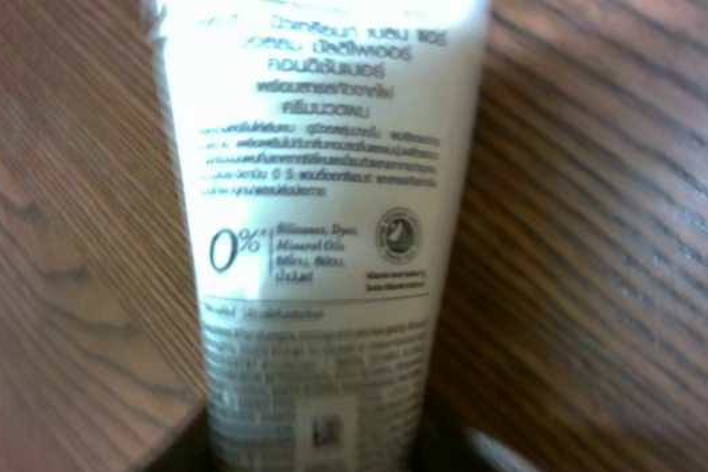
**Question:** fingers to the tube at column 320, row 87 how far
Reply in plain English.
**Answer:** Right now, the tube at column 320, row 87 is 7 centimeters from the gripper tips.

